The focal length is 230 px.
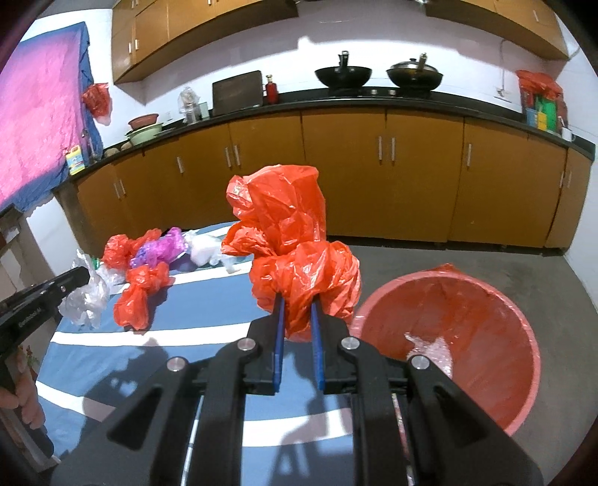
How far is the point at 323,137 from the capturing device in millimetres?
958

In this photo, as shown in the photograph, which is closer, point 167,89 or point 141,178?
point 141,178

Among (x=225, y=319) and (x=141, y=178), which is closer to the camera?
(x=225, y=319)

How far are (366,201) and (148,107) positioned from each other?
7.276 feet

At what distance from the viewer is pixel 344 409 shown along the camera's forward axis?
0.172 meters

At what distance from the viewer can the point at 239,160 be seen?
1.127m

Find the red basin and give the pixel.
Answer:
(497,403)

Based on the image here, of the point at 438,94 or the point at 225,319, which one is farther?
the point at 438,94

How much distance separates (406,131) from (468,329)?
85.2cm

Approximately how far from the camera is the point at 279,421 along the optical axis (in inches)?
6.61

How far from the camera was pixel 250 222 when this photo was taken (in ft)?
0.469

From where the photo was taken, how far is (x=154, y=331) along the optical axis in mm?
271

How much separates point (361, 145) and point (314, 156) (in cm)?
22.9

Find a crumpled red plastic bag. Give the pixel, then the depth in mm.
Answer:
[287,232], 129 mm

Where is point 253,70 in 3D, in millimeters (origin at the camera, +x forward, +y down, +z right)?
(1288, -1250, -319)

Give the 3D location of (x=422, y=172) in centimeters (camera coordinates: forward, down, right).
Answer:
(90.9, -32.8, 57.6)

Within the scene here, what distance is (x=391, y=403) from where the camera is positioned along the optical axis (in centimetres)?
4.8

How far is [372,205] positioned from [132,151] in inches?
60.97

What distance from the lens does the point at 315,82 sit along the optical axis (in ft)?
4.113
